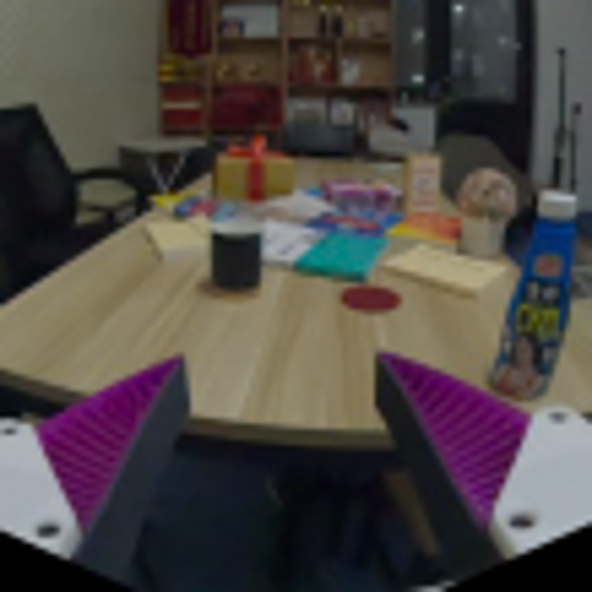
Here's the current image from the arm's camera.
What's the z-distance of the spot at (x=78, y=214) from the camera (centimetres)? 215.5 cm
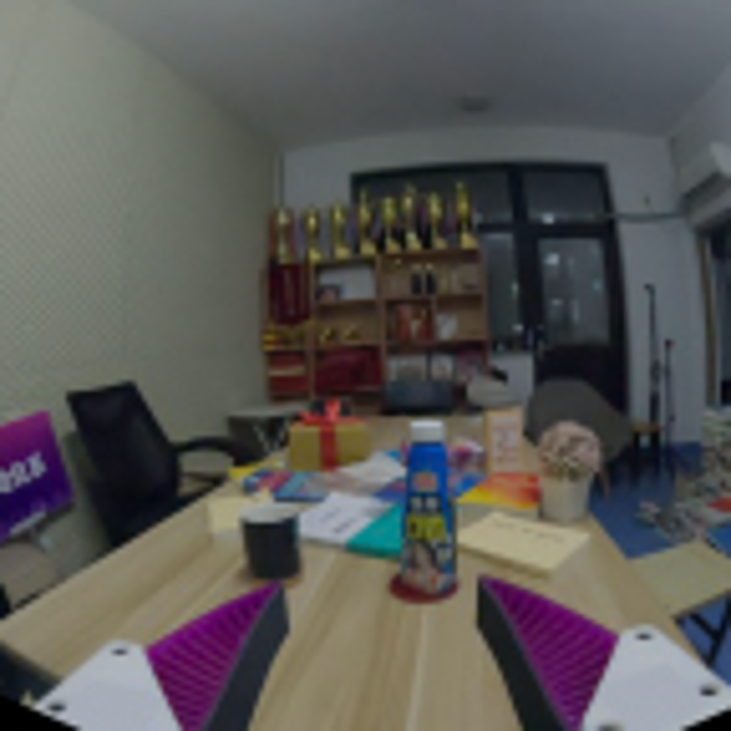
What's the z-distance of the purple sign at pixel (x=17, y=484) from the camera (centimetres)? 129.0 cm
